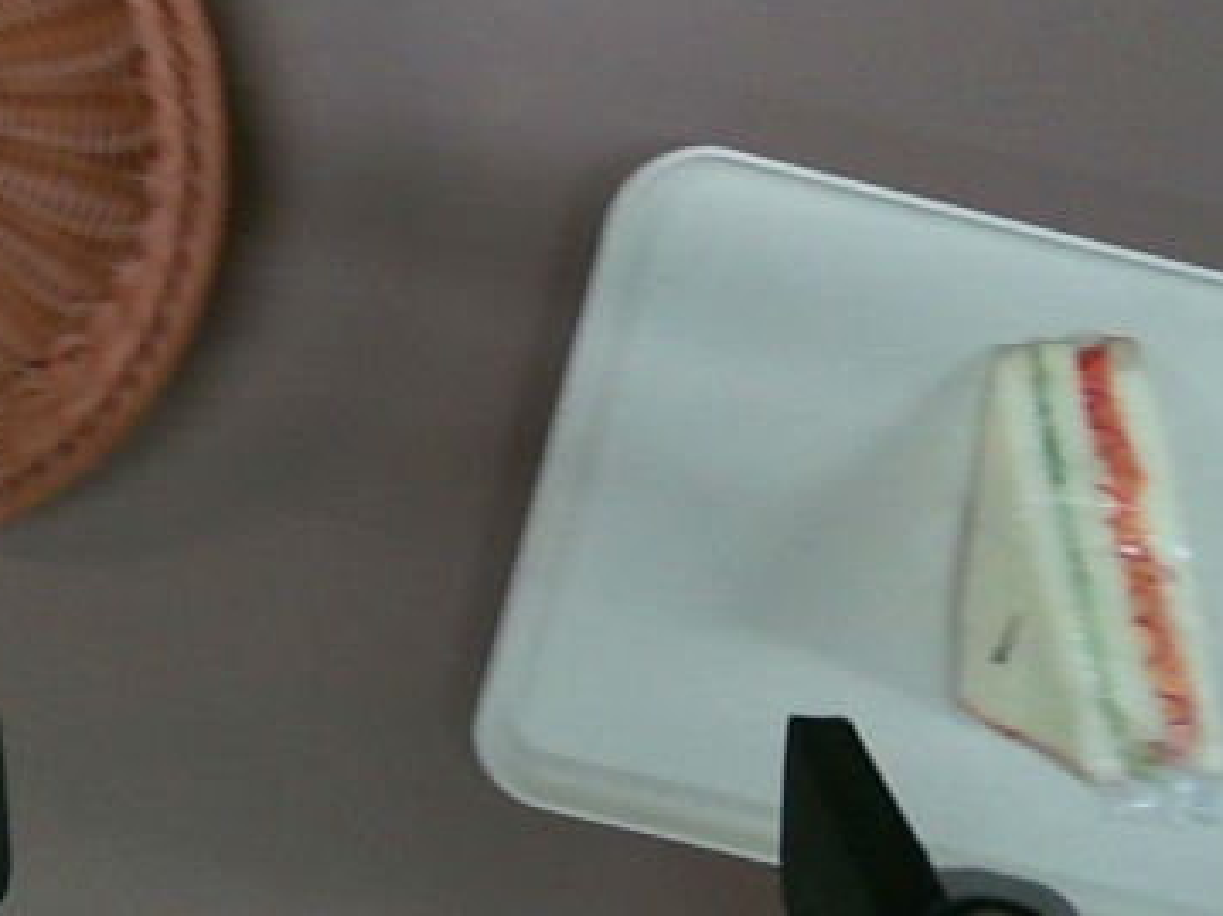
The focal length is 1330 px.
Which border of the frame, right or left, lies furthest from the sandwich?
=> left
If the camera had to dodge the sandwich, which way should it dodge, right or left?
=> left
